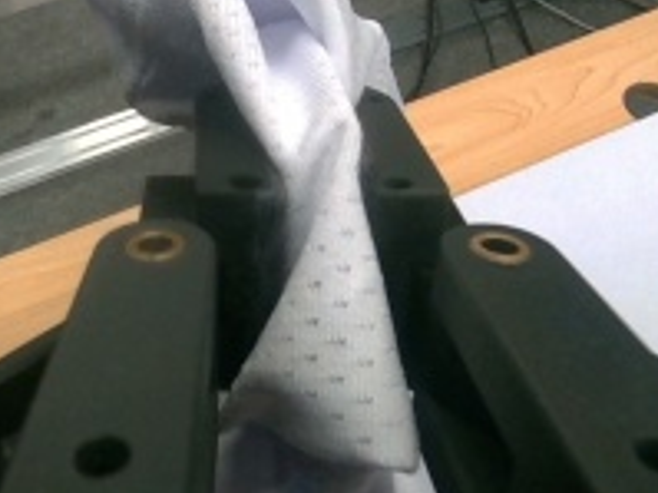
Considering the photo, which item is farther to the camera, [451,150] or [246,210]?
[451,150]

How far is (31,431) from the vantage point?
0.177 ft

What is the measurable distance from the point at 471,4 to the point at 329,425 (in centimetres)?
160.4

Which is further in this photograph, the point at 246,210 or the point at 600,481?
the point at 246,210

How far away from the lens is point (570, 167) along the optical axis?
0.512 meters

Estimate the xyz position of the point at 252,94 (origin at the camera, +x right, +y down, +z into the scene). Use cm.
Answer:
(-1.0, -2.0, 9.4)

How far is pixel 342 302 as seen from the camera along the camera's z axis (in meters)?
0.084

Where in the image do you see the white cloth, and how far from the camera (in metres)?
(289, 143), 0.093 metres

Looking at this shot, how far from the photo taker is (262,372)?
84 millimetres

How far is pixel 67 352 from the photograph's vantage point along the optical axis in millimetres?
62

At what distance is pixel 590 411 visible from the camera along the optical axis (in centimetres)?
6.1

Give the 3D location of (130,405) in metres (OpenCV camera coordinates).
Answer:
(-0.016, 0.013, 0.057)

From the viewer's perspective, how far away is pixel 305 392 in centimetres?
8.3

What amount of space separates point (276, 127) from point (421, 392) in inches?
1.49

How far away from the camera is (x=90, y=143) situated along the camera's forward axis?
4.235ft

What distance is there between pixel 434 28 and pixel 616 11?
40.1cm

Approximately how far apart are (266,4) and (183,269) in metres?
0.051

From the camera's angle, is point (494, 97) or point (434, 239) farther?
point (494, 97)
